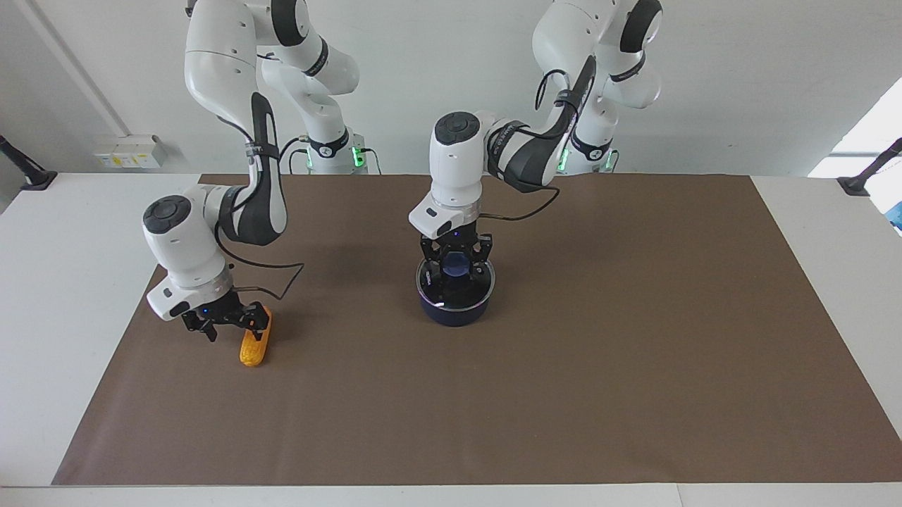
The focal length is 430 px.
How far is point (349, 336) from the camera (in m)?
0.945
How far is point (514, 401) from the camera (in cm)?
86.7
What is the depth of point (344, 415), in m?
0.846
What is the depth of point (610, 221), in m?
1.139
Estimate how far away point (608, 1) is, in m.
0.735
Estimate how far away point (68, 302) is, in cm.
98.2
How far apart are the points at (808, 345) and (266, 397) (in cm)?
116.1
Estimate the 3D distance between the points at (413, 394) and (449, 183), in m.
0.446
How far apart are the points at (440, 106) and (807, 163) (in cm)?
179.6
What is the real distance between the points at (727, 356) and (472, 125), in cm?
75.1
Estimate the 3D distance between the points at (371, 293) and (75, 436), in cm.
60.8
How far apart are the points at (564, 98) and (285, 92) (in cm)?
77.6
